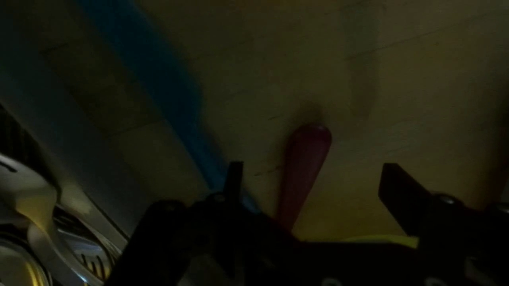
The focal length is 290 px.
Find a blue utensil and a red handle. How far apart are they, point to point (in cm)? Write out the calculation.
Blue utensil: at (170, 87), depth: about 14.0 cm
Red handle: at (301, 170), depth: about 17.1 cm
Gap in the image plane: about 8.0 cm
Depth gap = 17.1 - 14.0 = 3.1 cm
Distance = sqrt(gap in the image plane^2 + depth gap^2) = sqrt(8.0^2 + 3.1^2) = 8.6 cm
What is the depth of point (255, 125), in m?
0.16
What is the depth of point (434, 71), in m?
0.15
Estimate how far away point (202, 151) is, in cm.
16.3
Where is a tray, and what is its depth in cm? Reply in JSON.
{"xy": [79, 135], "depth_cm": 12.1}
